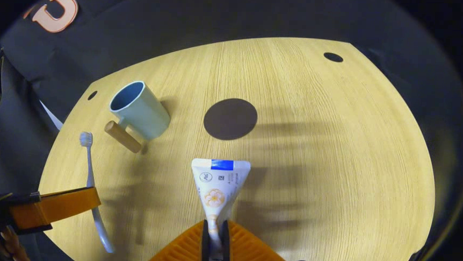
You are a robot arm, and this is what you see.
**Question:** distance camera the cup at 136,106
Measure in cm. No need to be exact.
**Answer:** The camera is 22 cm from the cup at 136,106.

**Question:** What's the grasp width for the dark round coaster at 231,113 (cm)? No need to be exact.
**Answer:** Approximately 9 cm.

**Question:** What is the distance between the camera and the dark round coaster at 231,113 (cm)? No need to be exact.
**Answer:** 27 cm, roughly.

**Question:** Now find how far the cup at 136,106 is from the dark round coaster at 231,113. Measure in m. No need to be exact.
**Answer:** Straight line: 0.15 m.

